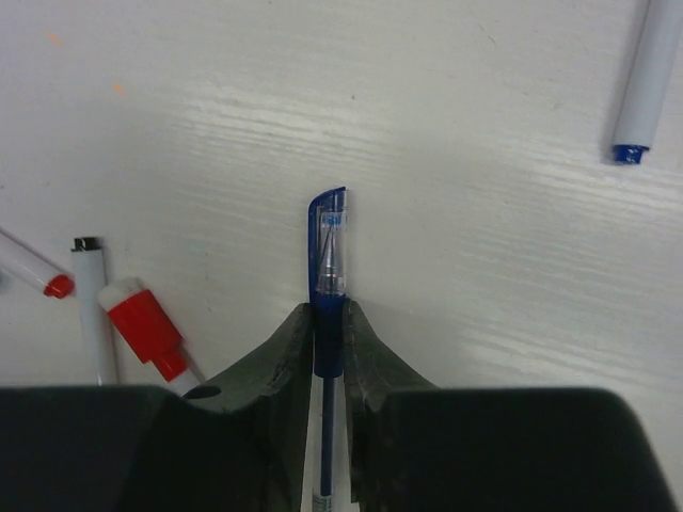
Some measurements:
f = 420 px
the desk at (480, 267) z distance from camera: 14cm
real distance the blue pen at (328, 320) to the desk at (480, 267): 6cm
lens-to-spot at pixel (204, 175) distance: 15cm
the blue pen at (328, 320) range from camera: 14cm
the spot at pixel (143, 376) depth estimate: 16cm
depth at the spot at pixel (151, 43): 14cm
estimated depth of the spot at pixel (334, 214): 14cm
